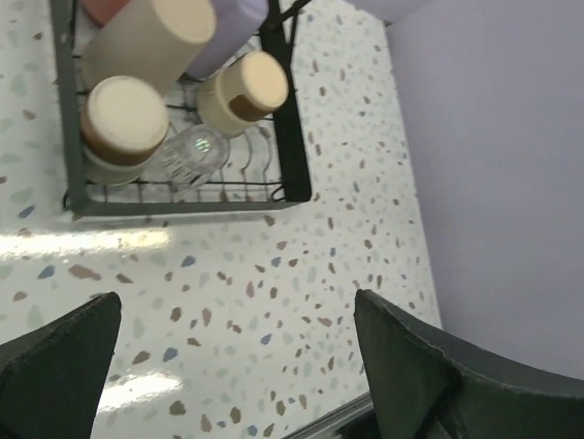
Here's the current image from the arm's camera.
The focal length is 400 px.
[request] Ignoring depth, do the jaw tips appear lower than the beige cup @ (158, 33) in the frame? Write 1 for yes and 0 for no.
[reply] 1
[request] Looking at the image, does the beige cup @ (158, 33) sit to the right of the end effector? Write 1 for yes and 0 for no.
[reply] 0
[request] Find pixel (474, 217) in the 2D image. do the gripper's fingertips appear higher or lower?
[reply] lower
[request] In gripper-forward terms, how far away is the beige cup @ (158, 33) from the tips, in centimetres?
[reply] roughly 24.7 cm
